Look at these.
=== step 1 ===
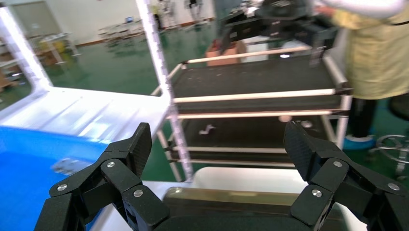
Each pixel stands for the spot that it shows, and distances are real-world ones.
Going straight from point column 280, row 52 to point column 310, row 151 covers 1.64m.
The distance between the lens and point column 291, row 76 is 1.27m.
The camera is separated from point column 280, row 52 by 1.59m.
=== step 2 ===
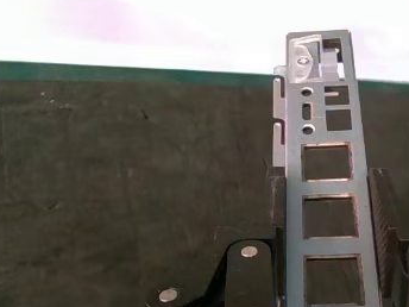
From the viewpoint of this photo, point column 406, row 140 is 0.31m away.
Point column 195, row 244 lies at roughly 0.23m from the camera.
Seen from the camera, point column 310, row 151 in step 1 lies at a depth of 0.12m.
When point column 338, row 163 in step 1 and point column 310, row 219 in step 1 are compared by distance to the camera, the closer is point column 310, row 219 in step 1.
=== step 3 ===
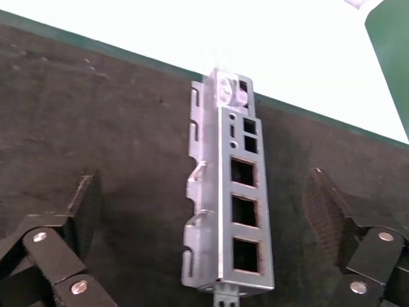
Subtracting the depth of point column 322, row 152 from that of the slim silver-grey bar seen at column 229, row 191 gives -0.08m.
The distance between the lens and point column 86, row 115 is 0.18m.
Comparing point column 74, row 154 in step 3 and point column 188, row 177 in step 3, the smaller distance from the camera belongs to point column 74, row 154 in step 3.
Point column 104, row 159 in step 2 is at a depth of 0.24m.
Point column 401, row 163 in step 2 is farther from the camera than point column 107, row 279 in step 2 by 0.08m.
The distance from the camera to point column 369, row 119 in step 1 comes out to 1.47m.
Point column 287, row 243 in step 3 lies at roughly 0.20m from the camera.
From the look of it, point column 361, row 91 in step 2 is 0.32m from the camera.
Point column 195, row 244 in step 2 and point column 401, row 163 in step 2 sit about 0.14m from each other.
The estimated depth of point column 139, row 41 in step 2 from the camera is 0.43m.
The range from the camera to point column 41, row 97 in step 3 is 0.17m.
